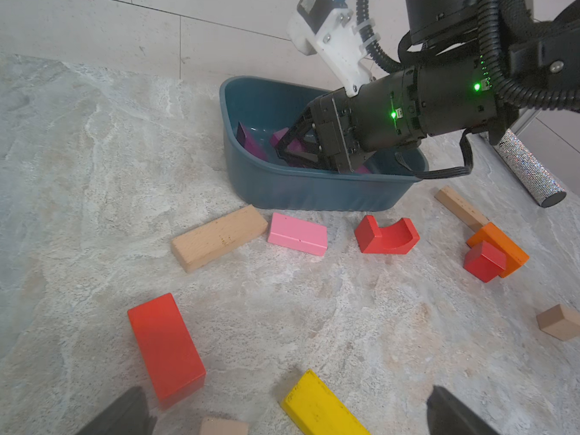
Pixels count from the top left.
Looking at this photo, is the yellow bar @ (339, 426) or the surface at (111, 225) farther from where the picture was taken?
Options: the surface at (111, 225) | the yellow bar @ (339, 426)
Answer: the surface at (111, 225)
Measure how far the yellow bar @ (339, 426) and the surface at (311, 409) are from each other.
Options: 2.1 cm | 3.7 cm
Answer: 2.1 cm
What distance separates the surface at (292, 412) from the camera?
Options: 13.1 cm | 19.8 cm | 8.6 cm
Answer: 19.8 cm
How far is the surface at (482, 157) from where the picture was taken?
Options: 31.2 cm | 58.6 cm
Answer: 58.6 cm
What depth does the camera see the surface at (311, 409) at?
Options: 9.2 cm | 42.8 cm | 19.9 cm
Answer: 19.9 cm
What depth would a depth sensor at the camera report for the surface at (164, 272)?
Options: 24.4 cm | 9.4 cm | 39.2 cm | 15.2 cm
Answer: 24.4 cm
farther from camera: the surface at (32, 304) or the surface at (76, 136)?
Options: the surface at (76, 136) | the surface at (32, 304)
Answer: the surface at (76, 136)
